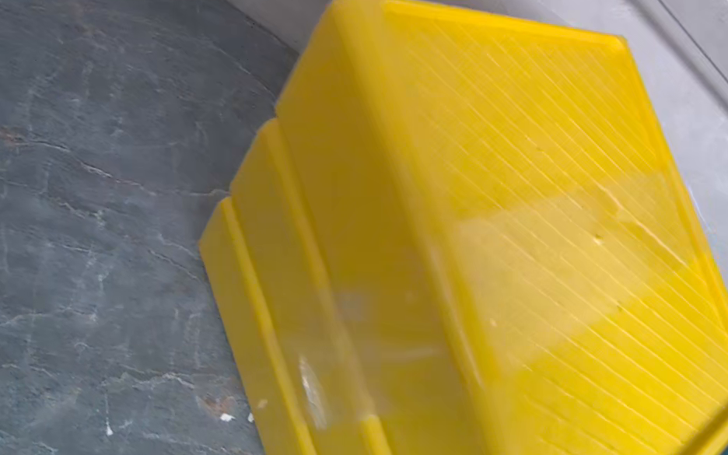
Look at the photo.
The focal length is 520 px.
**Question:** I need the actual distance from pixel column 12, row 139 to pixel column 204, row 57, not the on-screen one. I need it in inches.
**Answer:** ~5.2 inches

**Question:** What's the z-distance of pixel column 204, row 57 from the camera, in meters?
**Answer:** ~0.430 meters

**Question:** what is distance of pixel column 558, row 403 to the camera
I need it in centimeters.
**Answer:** ~16.7 centimeters

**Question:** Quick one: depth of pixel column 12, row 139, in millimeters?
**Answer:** ~351 millimeters

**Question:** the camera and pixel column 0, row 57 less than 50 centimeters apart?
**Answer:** yes

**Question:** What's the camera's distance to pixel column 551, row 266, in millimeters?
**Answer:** ~191 millimeters

